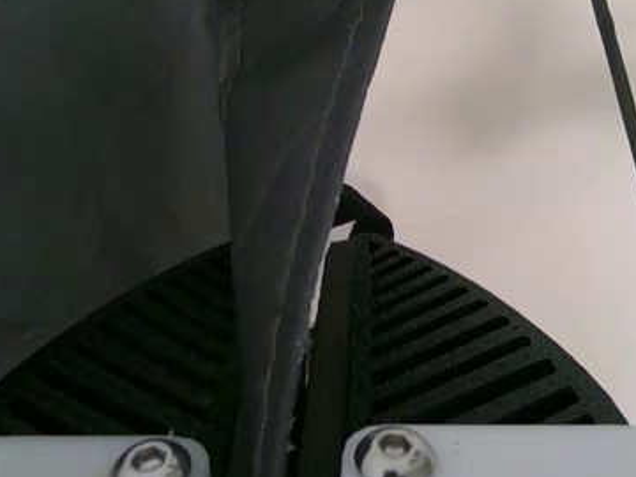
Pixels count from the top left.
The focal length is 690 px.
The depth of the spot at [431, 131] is 40.2 cm.
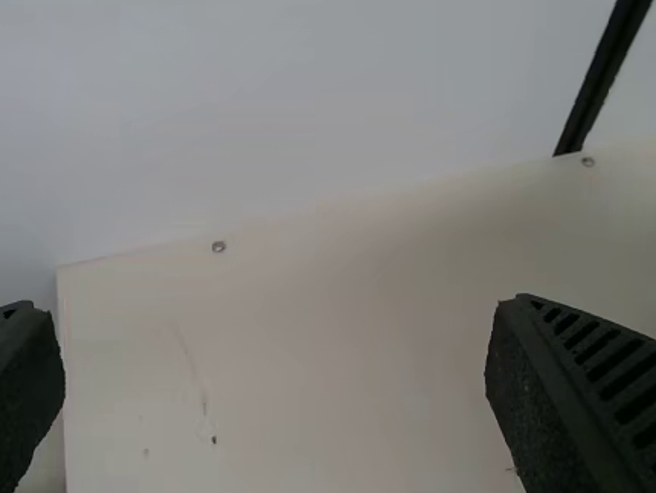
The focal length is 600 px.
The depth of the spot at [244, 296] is 60.2 cm.
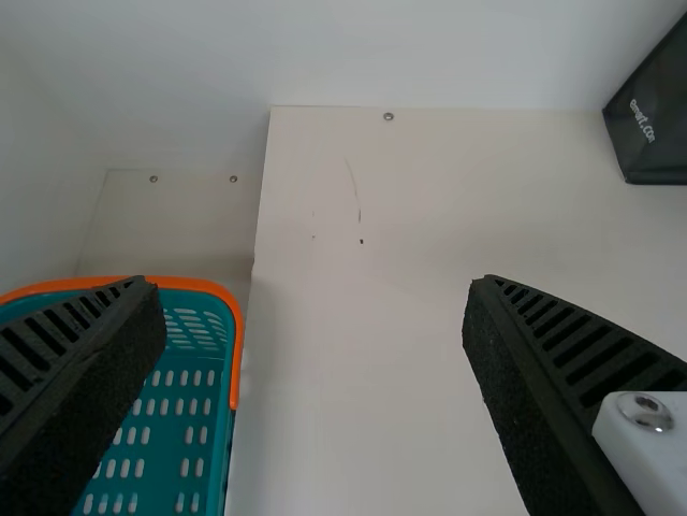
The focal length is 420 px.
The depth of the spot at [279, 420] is 41.4 cm.
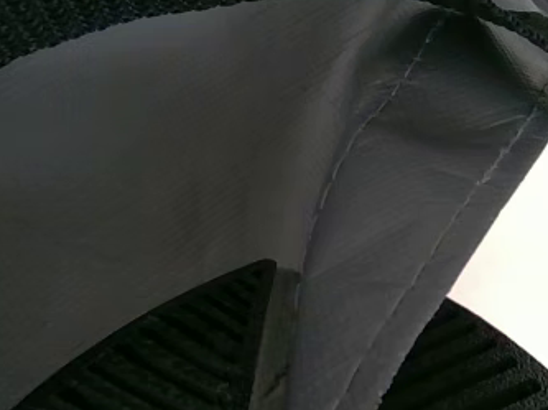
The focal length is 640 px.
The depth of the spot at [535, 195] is 43.7 cm.
